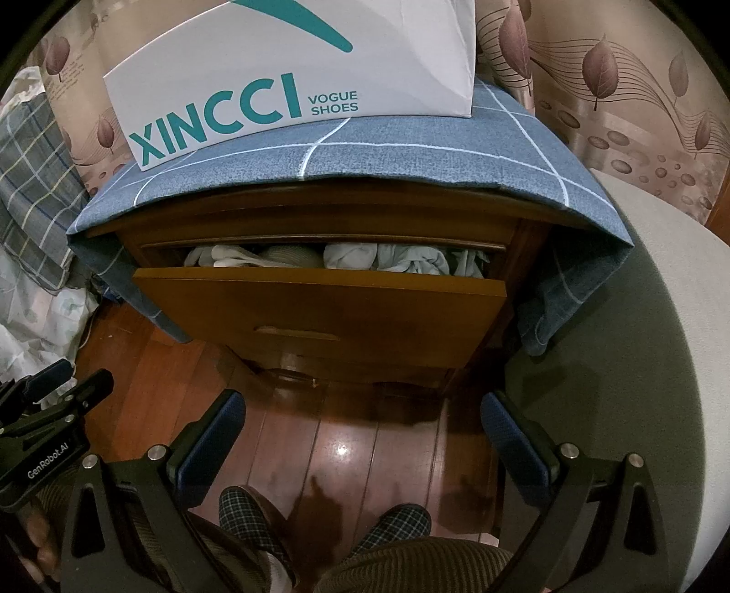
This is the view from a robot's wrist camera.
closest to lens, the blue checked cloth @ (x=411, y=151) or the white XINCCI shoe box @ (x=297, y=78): the blue checked cloth
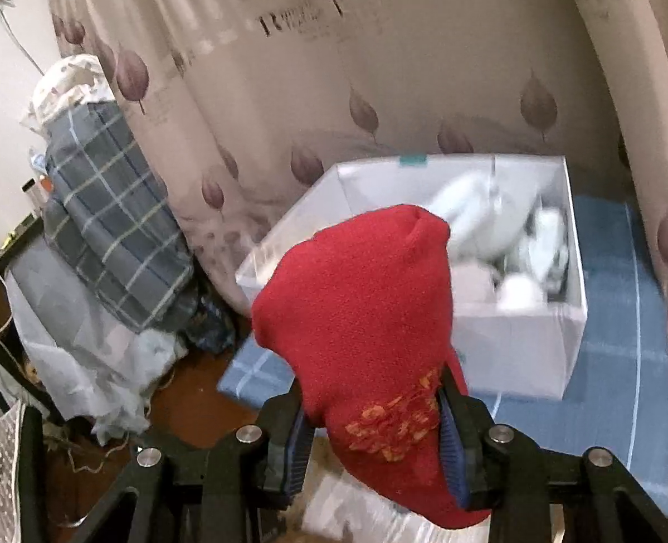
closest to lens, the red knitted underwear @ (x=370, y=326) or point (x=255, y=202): the red knitted underwear @ (x=370, y=326)
